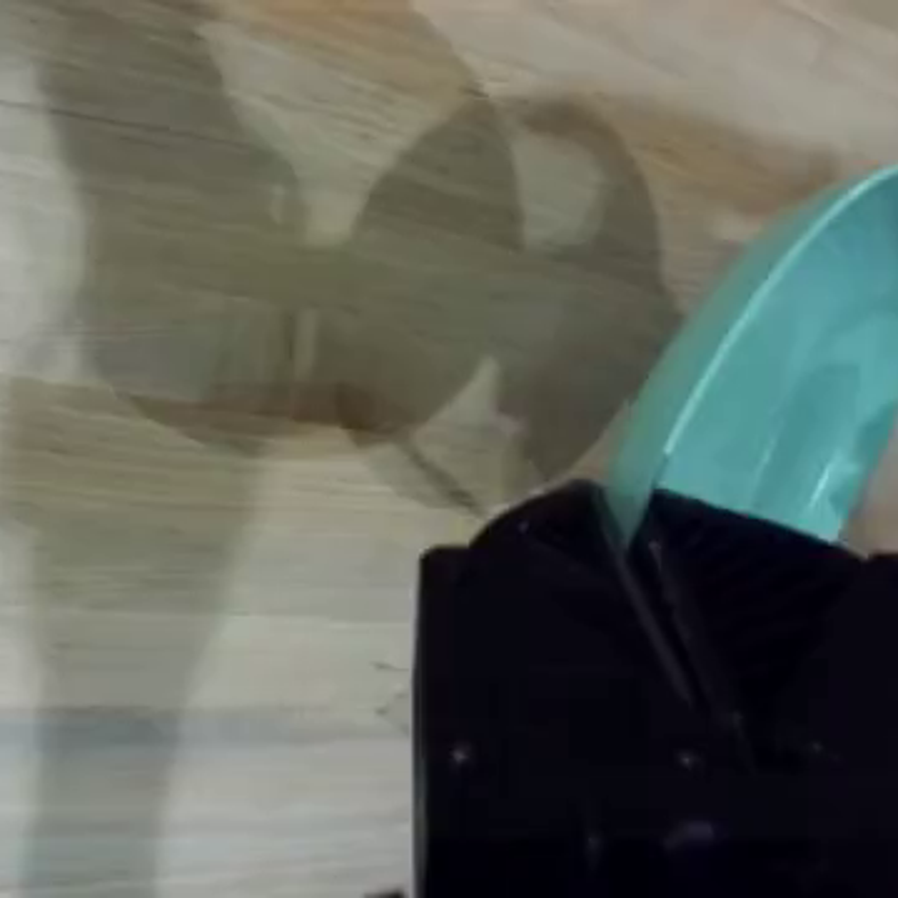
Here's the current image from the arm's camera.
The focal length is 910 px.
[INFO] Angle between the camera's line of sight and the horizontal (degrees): 57°
